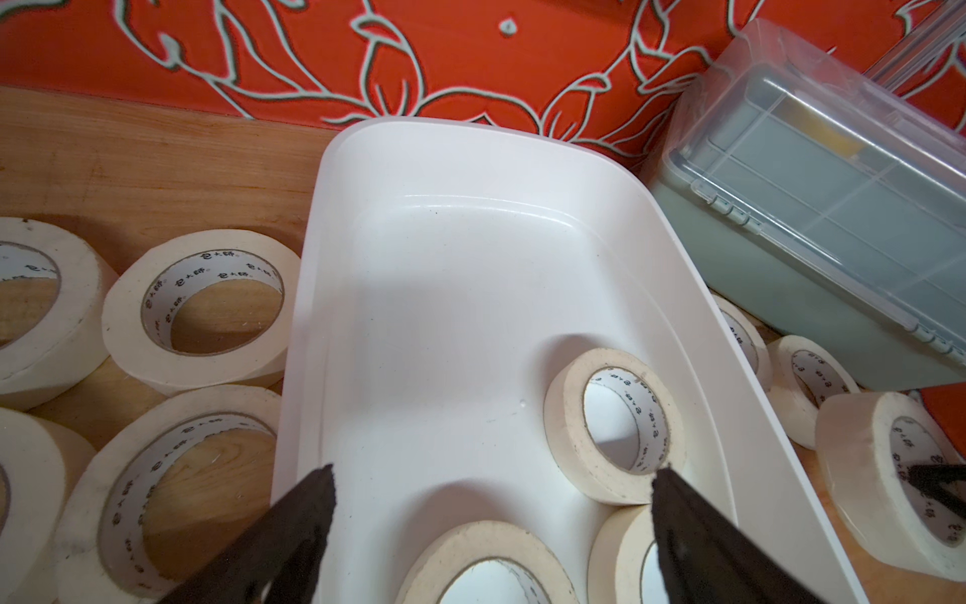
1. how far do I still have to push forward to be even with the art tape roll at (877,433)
Approximately 14.8 centimeters
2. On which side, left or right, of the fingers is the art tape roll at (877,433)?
Right
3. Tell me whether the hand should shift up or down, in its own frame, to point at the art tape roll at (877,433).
Down
